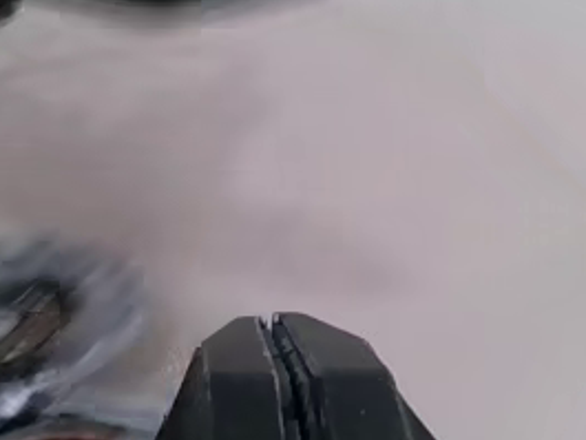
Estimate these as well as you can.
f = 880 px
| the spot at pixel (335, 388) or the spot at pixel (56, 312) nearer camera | spot at pixel (335, 388) |
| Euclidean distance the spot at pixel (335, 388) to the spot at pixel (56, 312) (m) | 0.15 |
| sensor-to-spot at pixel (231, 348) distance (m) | 0.08 |
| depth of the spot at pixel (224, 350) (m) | 0.08 |
